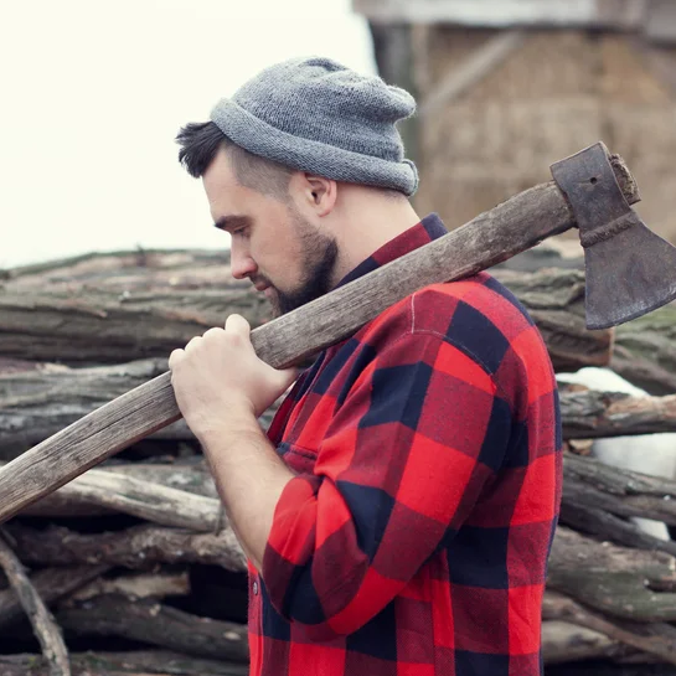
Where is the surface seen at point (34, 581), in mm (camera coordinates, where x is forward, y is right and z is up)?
(3669, -1140, -912)

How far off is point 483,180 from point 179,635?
6796 mm

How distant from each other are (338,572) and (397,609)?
0.68ft

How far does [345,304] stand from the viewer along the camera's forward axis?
2.07 meters

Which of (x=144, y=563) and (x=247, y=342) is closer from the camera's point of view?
(x=247, y=342)

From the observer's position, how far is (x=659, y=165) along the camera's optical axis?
952 cm

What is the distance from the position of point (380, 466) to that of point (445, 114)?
8.26 meters

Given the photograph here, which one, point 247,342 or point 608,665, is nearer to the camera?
point 247,342

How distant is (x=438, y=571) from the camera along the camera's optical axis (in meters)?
1.76

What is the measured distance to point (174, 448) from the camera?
405cm

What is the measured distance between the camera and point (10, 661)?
11.7 feet

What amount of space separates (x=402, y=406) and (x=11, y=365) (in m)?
3.08

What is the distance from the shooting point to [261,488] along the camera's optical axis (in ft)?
5.70

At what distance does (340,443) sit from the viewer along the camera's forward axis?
66.7 inches

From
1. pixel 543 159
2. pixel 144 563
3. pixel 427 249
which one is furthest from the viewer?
pixel 543 159

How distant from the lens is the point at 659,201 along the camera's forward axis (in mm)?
9555

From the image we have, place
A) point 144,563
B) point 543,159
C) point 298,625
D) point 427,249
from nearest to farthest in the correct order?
1. point 298,625
2. point 427,249
3. point 144,563
4. point 543,159

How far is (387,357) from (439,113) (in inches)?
320

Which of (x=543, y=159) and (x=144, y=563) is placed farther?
(x=543, y=159)

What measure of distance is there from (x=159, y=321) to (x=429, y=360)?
2.67m

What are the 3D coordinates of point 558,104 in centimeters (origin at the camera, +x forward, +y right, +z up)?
(950, 217, 229)

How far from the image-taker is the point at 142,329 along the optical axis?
13.7ft

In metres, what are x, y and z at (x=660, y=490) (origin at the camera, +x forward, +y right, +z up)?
(3.61, 1.20, -0.57)
